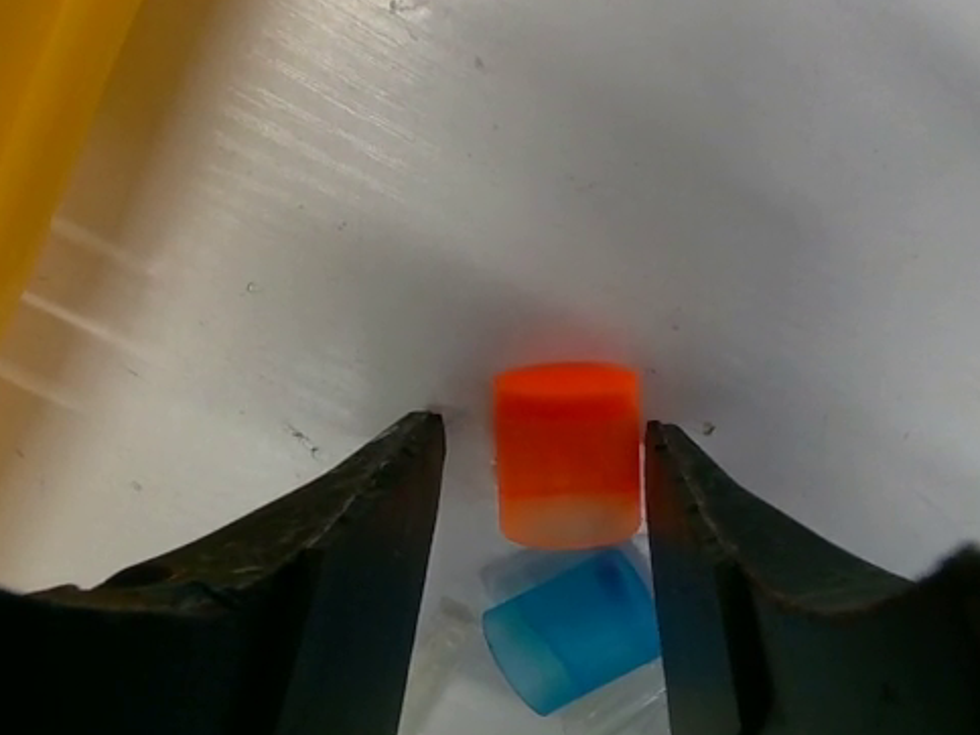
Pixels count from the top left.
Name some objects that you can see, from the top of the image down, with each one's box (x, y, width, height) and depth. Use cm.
1. clear plastic tube: [479, 536, 172, 67], 16.5 cm
2. blue plastic cap: [483, 548, 176, 167], 15.9 cm

